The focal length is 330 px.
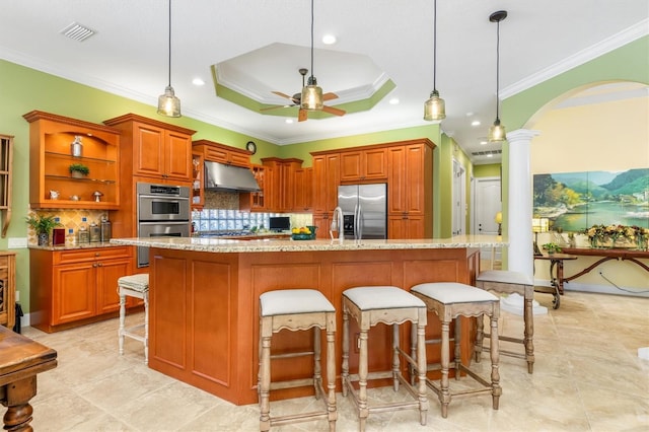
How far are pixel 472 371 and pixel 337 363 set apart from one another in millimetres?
1021

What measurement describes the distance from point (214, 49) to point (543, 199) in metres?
5.49

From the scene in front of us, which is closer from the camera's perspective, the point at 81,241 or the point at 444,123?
the point at 81,241

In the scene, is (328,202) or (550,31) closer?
(550,31)

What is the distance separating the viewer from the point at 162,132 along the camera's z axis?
177 inches

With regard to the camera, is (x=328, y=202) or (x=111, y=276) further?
(x=328, y=202)

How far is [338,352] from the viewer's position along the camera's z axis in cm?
239

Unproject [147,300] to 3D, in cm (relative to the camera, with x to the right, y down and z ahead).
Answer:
(-147, 70, 278)

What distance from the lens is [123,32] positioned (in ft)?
10.7

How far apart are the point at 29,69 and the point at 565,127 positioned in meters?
7.49

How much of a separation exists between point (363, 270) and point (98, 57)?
149 inches

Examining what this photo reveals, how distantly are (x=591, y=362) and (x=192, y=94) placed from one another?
18.3 feet

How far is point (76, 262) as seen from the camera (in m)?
3.68

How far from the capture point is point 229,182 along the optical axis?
5.75 meters

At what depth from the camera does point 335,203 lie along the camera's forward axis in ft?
20.0

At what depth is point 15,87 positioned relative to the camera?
370cm

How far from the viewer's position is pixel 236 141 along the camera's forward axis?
21.5 ft

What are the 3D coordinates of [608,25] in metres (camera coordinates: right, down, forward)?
(2.60, -1.74, 3.06)

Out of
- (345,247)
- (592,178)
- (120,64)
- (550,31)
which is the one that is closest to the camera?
(345,247)

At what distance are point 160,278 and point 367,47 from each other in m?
2.99

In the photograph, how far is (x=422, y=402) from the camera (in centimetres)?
202

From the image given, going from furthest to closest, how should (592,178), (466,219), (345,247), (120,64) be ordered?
(466,219) > (592,178) > (120,64) > (345,247)

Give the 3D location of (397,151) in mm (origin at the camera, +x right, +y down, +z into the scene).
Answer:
(1214, -1078, 5602)
